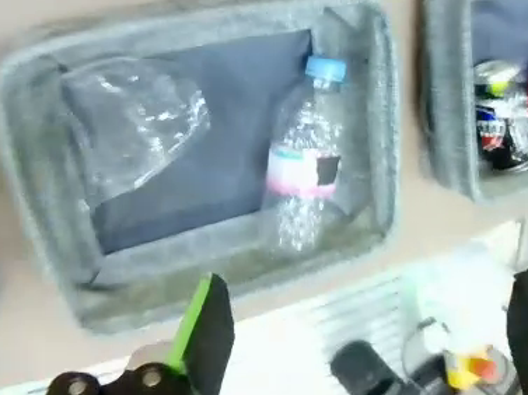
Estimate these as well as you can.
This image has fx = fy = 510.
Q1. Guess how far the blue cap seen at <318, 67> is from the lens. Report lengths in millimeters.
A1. approx. 414 millimeters

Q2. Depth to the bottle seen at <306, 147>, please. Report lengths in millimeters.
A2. approx. 411 millimeters

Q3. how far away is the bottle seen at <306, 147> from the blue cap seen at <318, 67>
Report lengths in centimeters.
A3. approx. 6.7 centimeters

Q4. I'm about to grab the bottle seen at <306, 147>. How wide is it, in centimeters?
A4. approx. 6.1 centimeters

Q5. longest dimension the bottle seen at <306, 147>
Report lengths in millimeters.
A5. approx. 175 millimeters

